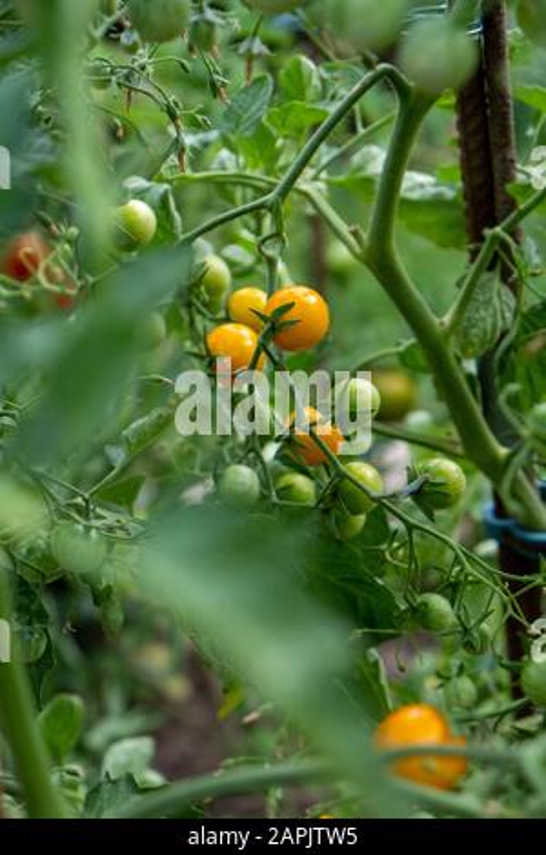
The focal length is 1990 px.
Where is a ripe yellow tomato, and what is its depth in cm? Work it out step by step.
Position in the image: (423, 735)
Endpoints: (392, 714), (455, 783)
Apparent size = √((455 − 392)² + (783 − 714)²) = 93 px
Real size ≈ 3.0 cm
Depth = focal length × real size / apparent size = 1990 × 3.0 / 93 = 64.2 cm
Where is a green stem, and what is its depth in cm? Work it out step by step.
Position in the image: (217, 788)
Endpoints: (106, 814), (323, 766)
Apparent size = √((323 − 106)² + (814 − 766)²) = 222 px
Real size ≈ 6.3 cm
Depth = focal length × real size / apparent size = 1990 × 6.3 / 222 = 56.5 cm
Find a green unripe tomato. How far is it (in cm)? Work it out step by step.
Position in the image: (437, 57)
Endpoints: (403, 42), (474, 68)
Apparent size = √((474 − 403)² + (68 − 42)²) = 76 px
Real size ≈ 2.6 cm
Depth = focal length × real size / apparent size = 1990 × 2.6 / 76 = 68.1 cm
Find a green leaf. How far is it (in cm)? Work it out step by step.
Position in the image: (485, 317)
Endpoints: (466, 357), (501, 282)
Apparent size = √((501 − 466)² + (357 − 282)²) = 83 px
Real size ≈ 3.6 cm
Depth = focal length × real size / apparent size = 1990 × 3.6 / 83 = 86.3 cm
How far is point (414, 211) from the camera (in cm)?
103.5
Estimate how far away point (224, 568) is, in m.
0.512
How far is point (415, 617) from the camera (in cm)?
81.1
